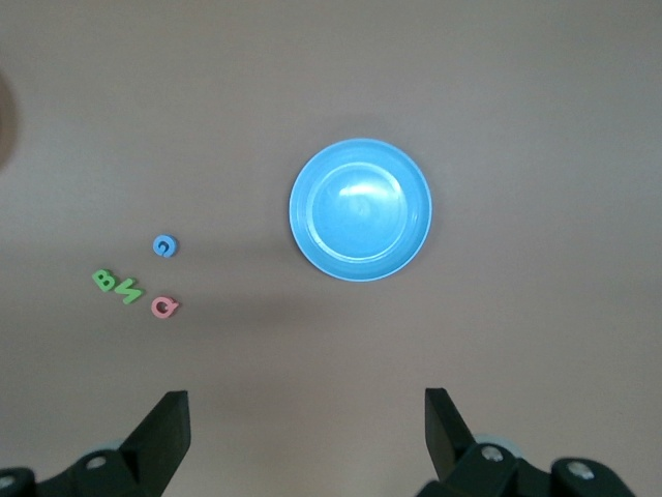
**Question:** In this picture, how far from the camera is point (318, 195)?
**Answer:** 57.1cm

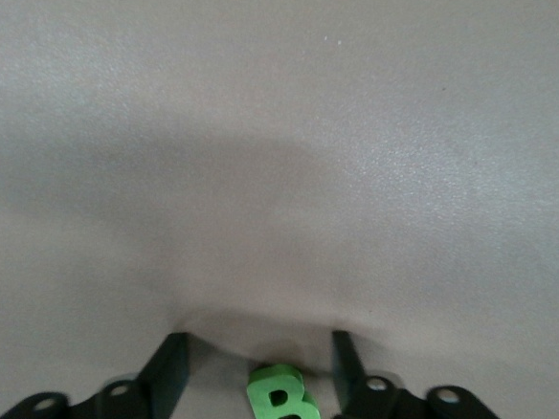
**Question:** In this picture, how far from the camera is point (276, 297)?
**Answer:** 14.9cm

